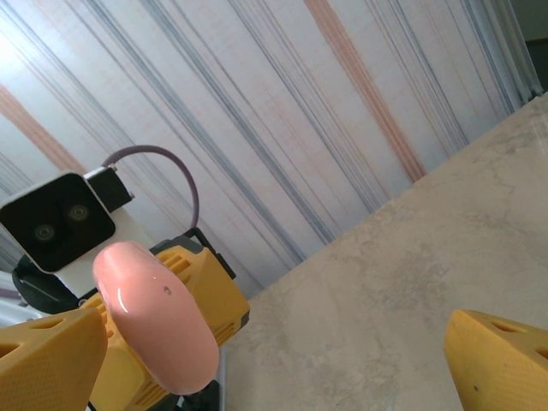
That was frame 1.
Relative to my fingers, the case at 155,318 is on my left.
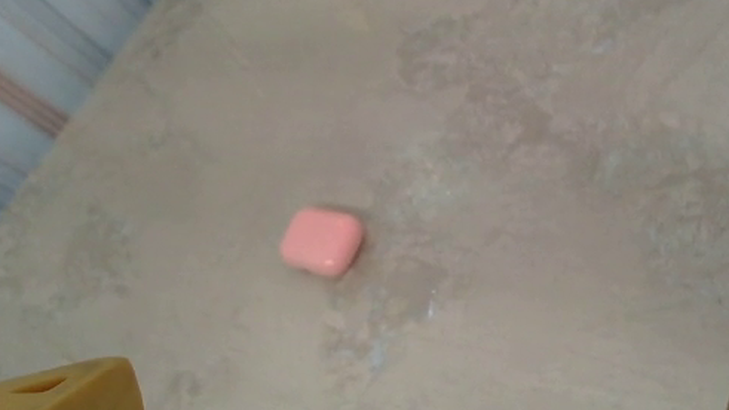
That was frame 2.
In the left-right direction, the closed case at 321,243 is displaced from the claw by 7.6 cm to the left.
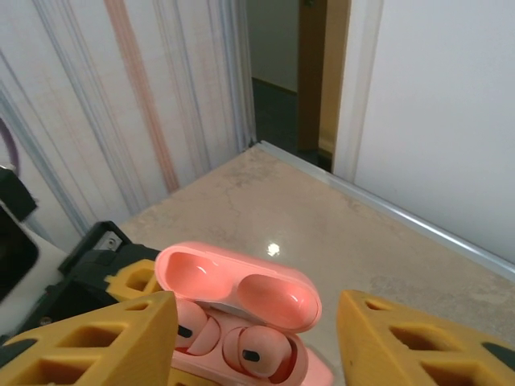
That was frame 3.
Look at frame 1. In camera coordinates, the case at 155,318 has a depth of 9.0 cm.
